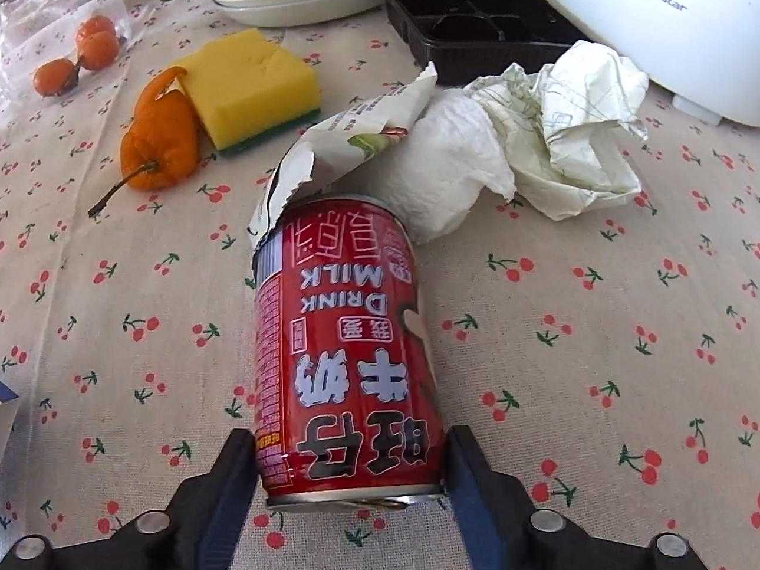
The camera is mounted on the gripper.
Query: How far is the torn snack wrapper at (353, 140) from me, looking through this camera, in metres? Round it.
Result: 0.13 m
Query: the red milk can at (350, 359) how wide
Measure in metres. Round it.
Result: 0.05 m
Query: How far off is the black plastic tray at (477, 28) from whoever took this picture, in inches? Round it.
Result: 8 in
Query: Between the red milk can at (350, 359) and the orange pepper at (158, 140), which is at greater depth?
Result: The orange pepper
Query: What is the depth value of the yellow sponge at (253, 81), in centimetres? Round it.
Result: 19 cm
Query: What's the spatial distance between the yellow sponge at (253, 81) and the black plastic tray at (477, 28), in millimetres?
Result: 141 mm
